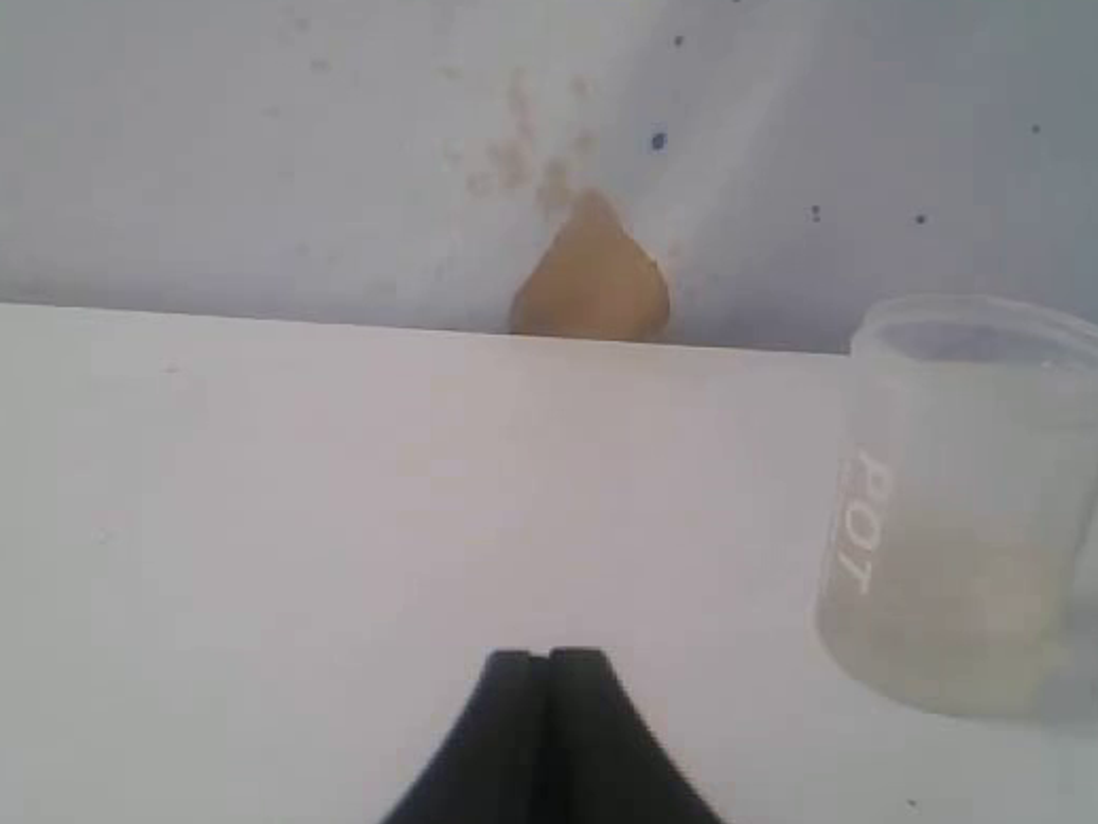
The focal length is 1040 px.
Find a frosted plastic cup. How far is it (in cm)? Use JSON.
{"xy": [990, 407], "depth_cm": 33.8}
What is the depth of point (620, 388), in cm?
61.4
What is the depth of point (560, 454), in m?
0.543
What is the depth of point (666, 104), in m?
0.612
